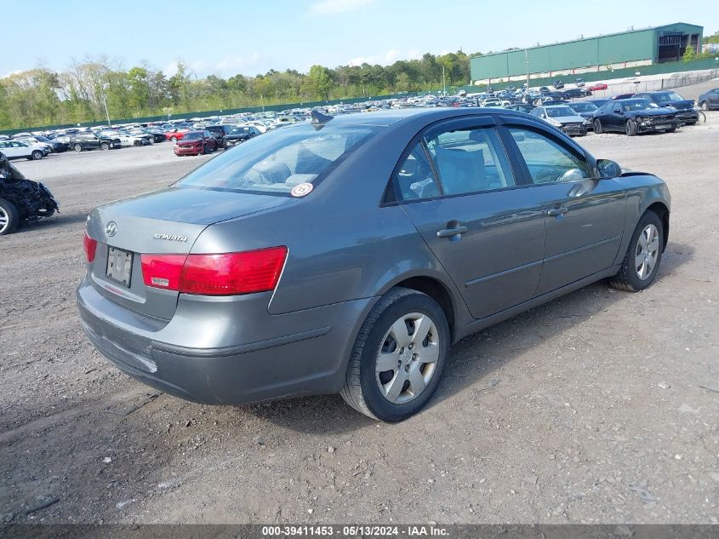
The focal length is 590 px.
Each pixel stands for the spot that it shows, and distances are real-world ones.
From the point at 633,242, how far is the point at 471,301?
2.22 m

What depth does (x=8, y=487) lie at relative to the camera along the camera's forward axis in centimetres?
295

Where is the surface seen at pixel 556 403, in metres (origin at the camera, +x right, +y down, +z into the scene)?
(1.17, 0.79, 3.49)

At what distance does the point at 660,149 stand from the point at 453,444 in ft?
58.8

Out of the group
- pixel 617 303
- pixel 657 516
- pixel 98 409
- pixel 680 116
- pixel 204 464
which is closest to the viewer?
pixel 657 516

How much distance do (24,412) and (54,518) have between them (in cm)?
123

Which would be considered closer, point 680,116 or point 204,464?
point 204,464

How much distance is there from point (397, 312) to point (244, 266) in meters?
0.92

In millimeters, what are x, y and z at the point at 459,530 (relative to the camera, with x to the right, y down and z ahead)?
(430, 1119, 2521)

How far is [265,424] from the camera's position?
3449 mm

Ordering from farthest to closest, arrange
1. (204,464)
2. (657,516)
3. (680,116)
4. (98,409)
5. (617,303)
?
(680,116) > (617,303) > (98,409) > (204,464) > (657,516)

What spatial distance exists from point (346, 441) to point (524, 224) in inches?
73.1

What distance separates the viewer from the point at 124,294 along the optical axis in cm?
310

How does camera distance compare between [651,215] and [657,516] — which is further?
[651,215]

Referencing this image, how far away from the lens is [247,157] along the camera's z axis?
3.89m

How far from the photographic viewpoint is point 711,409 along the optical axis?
3336mm

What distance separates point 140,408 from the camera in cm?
368

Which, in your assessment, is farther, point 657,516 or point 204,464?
point 204,464

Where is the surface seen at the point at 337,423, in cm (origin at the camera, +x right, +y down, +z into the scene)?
(-13, 89, 342)

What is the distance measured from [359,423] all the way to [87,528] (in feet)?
4.82

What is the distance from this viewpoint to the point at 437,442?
3166 mm

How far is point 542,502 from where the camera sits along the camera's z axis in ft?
8.74

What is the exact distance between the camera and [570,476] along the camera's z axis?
2836 mm
